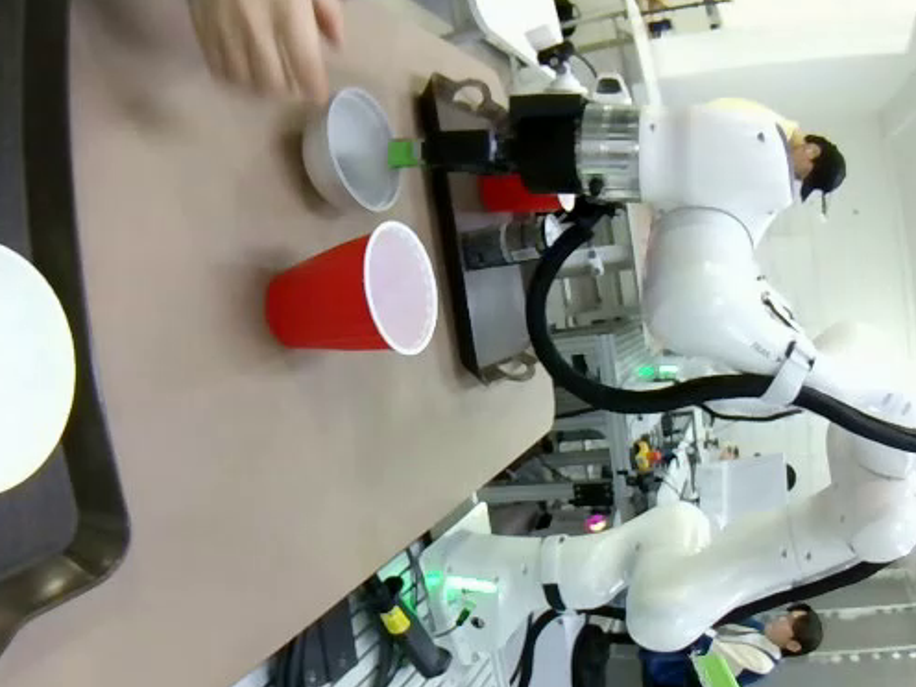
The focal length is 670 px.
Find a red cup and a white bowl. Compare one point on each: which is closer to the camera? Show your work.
Red cup: at (362, 294), depth: about 47.8 cm
White bowl: at (348, 137), depth: about 59.2 cm
Comparison: 47.8 < 59.2
Answer: red cup
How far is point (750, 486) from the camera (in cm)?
217.0
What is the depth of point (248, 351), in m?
0.546
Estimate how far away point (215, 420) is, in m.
0.502
